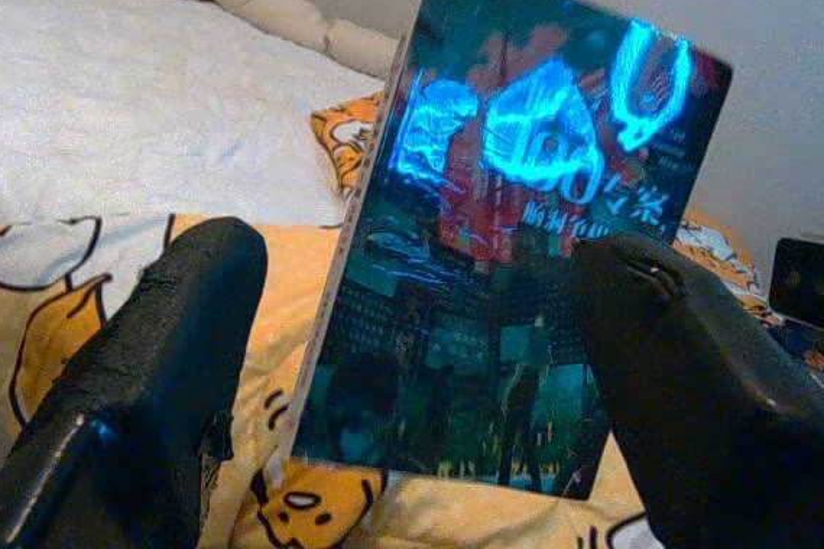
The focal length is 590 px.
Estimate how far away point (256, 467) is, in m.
0.468
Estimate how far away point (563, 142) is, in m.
0.244
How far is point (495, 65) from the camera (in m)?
0.232
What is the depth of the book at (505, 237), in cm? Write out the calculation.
Physical size ≈ 20.6 cm
Edges: (424, 474), (586, 3)
Size in pixels = √((586 - 424)² + (474 - 3)²) = 498 px
Depth = focal length · physical size / size in pixels = 590 · 20.6 / 498 = 24.4 cm
